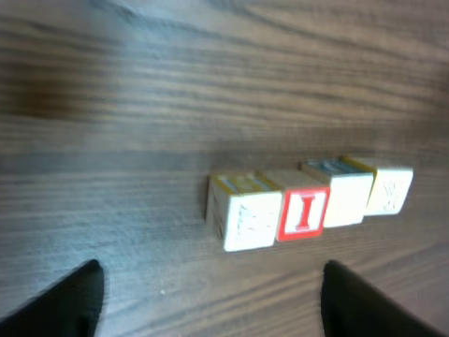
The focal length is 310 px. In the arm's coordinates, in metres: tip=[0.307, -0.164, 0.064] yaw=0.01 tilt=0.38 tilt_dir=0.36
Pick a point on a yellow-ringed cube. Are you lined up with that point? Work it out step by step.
Yellow-ringed cube: at (392, 174)
Going straight down, the gripper lands at: (158, 190)
Offset right in the picture: about 0.132 m
Offset up in the picture: about 0.004 m
Picture right, in the arm's axes = (cos(yaw), sin(yaw)) = (cos(0.01), sin(0.01)) = (1.000, 0.010)
Picture up, in the arm's axes = (-sin(yaw), cos(yaw)) = (-0.010, 1.000)
Move = offset right * picture right + offset up * picture up = 0.132 * (1.000, 0.010) + 0.004 * (-0.010, 1.000) = (0.132, 0.005) m
Goal = tip + move = (0.307, -0.164) + (0.132, 0.005) = (0.439, -0.159) m
Distance to move = sqrt(0.132^2 + 0.005^2) = 0.132 m
Lined up (within 0.02 m)? 0.132 >= 0.02, so no
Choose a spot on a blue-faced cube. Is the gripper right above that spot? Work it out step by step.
Blue-faced cube: at (349, 181)
Going straight down, the gripper lands at: (158, 190)
Offset right in the picture: about 0.100 m
Offset up in the picture: about 0.003 m
Picture right, in the arm's axes = (cos(yaw), sin(yaw)) = (cos(0.01), sin(0.01)) = (1.000, 0.010)
Picture up, in the arm's axes = (-sin(yaw), cos(yaw)) = (-0.010, 1.000)
Move = offset right * picture right + offset up * picture up = 0.100 * (1.000, 0.010) + 0.003 * (-0.010, 1.000) = (0.100, 0.004) m
Goal = tip + move = (0.307, -0.164) + (0.100, 0.004) = (0.407, -0.160) m
Distance to move = sqrt(0.100^2 + 0.004^2) = 0.100 m
Lined up (within 0.02 m)? 0.100 >= 0.02, so no
